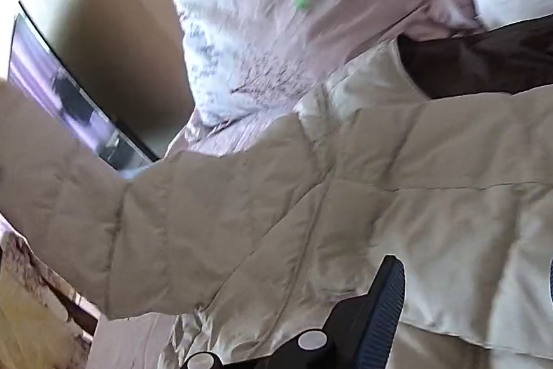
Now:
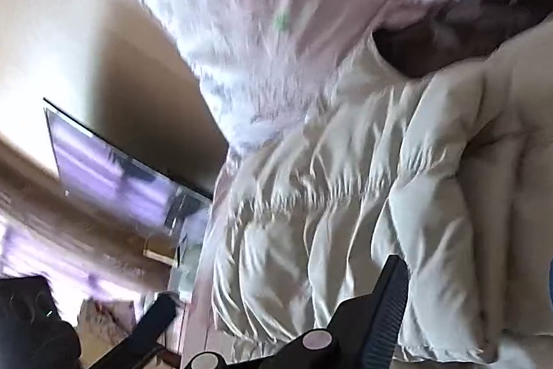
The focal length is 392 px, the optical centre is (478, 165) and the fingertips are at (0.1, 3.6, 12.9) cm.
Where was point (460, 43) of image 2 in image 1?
[489, 74]
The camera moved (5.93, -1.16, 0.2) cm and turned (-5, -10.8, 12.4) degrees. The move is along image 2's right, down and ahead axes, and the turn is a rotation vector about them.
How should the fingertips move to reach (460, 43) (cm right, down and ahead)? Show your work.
In image 1: (489, 74)
Lens distortion: small
Corrected for the turn = (489, 74) rotated by (5, 10.8, -12.4) degrees = (540, 27)
Disparity in x = 540 − 460 = 80 px
Pixels from centre = 540 − 478 = 62 px
Depth = (focal length × move right − pixels from centre × move ahead) ÷ disparity = (392 × 5.93 − 62 × 0.2) ÷ 80 = (2324.56 − 12.4) ÷ 80 = 2312.16 ÷ 80 = 28.9 cm
Right of the camera ≈ -1.4 cm
Down from the camera ≈ -9.3 cm
From the fingertips = (right, down, depth) − fingertips = (-1.4, -9.3, 28.9) − (0.1, 3.6, 12.9) = (-1.5, -12.9, 16.0) cm
Between the fingers? no
